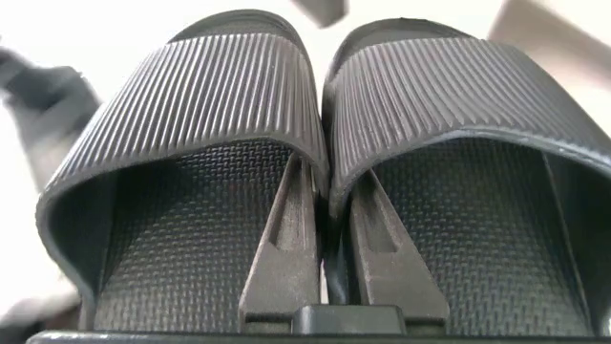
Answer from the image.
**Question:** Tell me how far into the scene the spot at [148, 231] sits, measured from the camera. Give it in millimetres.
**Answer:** Approx. 118 millimetres.

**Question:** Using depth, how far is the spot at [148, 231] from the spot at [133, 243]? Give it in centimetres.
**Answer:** Approx. 0.6 centimetres.

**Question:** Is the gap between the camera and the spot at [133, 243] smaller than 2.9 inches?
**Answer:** No.

